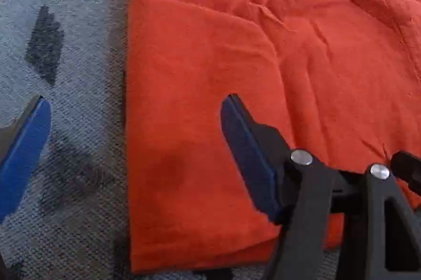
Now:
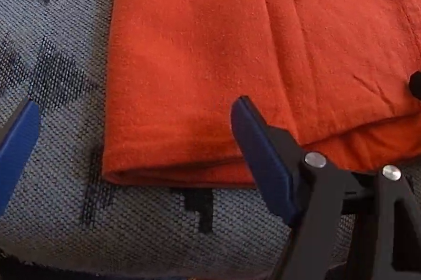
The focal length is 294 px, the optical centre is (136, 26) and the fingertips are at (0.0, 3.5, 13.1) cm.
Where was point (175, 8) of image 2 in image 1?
[189, 91]
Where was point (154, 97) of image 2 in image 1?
[174, 187]
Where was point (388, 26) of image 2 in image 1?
[397, 77]
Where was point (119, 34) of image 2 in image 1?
[134, 123]
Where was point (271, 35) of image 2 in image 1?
[288, 111]
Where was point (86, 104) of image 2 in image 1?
[105, 197]
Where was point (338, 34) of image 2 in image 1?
[349, 98]
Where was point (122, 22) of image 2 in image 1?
[136, 111]
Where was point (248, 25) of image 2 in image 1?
[265, 102]
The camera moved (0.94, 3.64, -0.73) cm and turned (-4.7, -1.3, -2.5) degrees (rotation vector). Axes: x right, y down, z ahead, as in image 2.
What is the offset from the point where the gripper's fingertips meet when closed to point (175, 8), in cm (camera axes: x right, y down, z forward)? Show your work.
Match in image 1: (189, 91)
Lens distortion: small
Corrected for the turn = (189, 91) rotated by (4.7, 1.3, 2.5) degrees = (193, 69)
Parallax in y = 69 - 8 = 61 px
Pixels from centre = 69 - 26 = 43 px
Depth = (focal length · move down - pixels from centre · move ahead) / parallax = (294 · 3.64 - 43 · (-0.73)) / 61 = (1070.16 - (-31.39)) / 61 = 1101.55 / 61 = 18.1 cm
Right of the camera = (x - centre x) · depth / focal length = (175 - 136) · 18.1 / 294 = 2.4 cm
Down from the camera = (y - centre y) · depth / focal length = (8 - 26) · 18.1 / 294 = -1.1 cm
From the fingertips = (right, down, depth) - fingertips = (2.4, -1.1, 18.1) - (0.0, 3.5, 13.1) = (2.4, -4.6, 5.0) cm
Between the fingers? no
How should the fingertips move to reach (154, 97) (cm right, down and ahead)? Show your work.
Match in image 1: (174, 187)
Lens distortion: too large to triangulate
Depth by eye ≈ 13.6 cm
Right of the camera = (x - centre x) · depth / focal length = (154 - 136) · 13.6 / 294 = 0.8 cm
Down from the camera = (y - centre y) · depth / focal length = (97 - 26) · 13.6 / 294 = 3.3 cm
From the fingertips = (right, down, depth) - fingertips = (0.8, 3.3, 13.6) - (0.0, 3.5, 13.1) = (0.8, -0.2, 0.5) cm
Between the fingers? maybe
